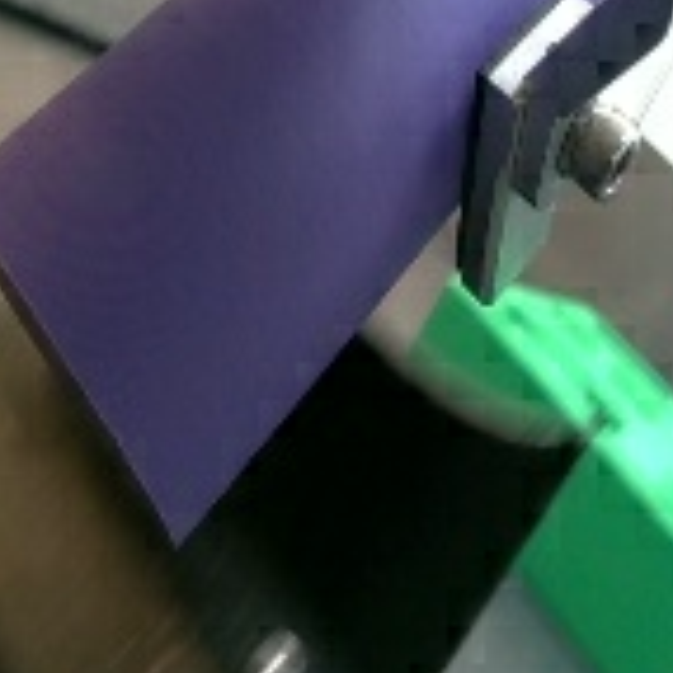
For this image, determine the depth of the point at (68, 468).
around 15.7 centimeters

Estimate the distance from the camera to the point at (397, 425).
around 16.2 centimeters

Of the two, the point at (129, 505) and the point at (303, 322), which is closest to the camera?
the point at (303, 322)

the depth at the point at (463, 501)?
around 15.4 centimeters

